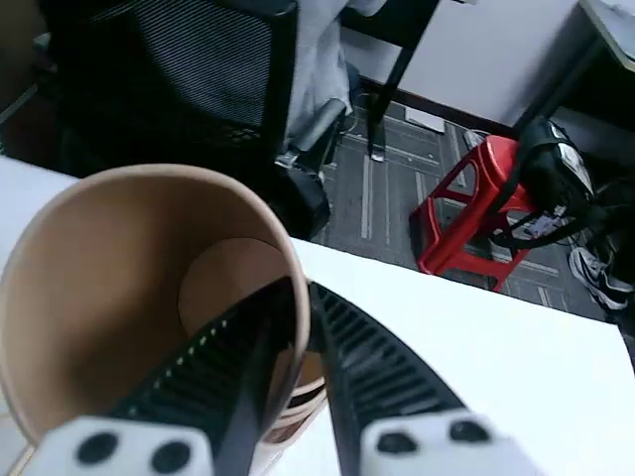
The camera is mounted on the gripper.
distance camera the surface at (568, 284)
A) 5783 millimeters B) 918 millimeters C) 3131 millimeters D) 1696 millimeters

D) 1696 millimeters

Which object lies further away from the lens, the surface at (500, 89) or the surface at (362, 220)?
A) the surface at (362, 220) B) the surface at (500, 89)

B) the surface at (500, 89)

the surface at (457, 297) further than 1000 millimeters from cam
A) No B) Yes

A) No

